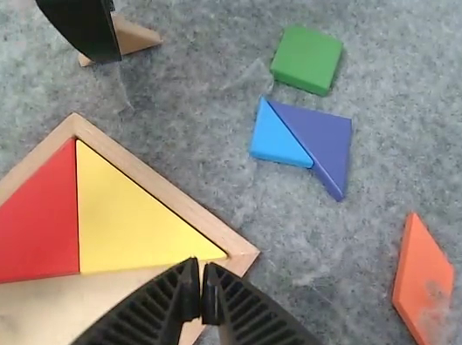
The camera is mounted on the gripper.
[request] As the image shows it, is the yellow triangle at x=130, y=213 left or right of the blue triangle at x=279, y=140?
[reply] left
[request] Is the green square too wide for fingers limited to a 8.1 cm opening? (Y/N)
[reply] N
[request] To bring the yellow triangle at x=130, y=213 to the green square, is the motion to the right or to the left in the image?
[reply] right
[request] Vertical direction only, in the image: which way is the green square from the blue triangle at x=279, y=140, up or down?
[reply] up
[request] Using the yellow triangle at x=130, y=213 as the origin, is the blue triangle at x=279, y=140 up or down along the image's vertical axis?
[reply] up
